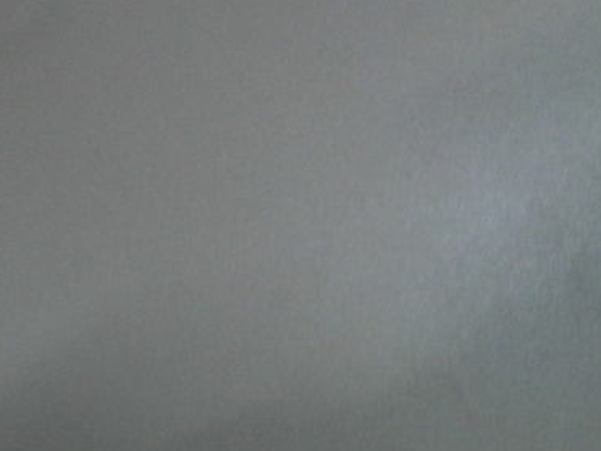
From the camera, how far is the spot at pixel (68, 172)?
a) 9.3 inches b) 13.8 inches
a) 9.3 inches
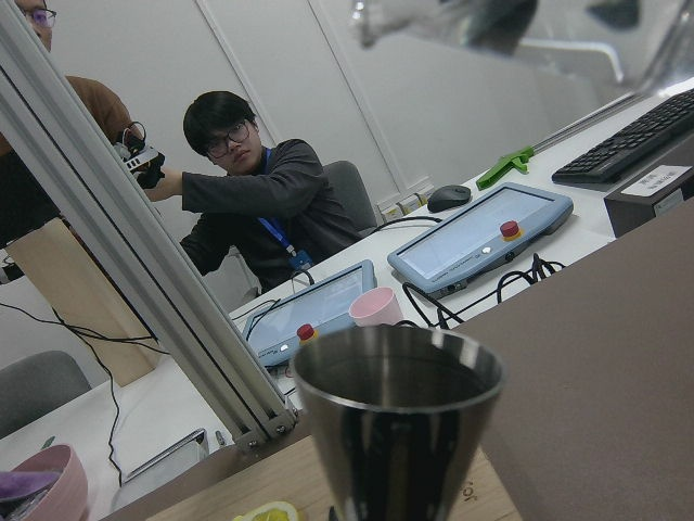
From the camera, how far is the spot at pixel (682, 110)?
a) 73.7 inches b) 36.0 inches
b) 36.0 inches
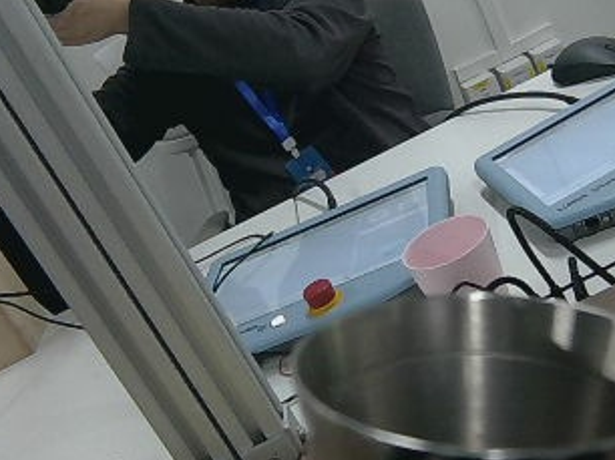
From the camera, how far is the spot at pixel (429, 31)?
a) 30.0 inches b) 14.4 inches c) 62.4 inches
c) 62.4 inches
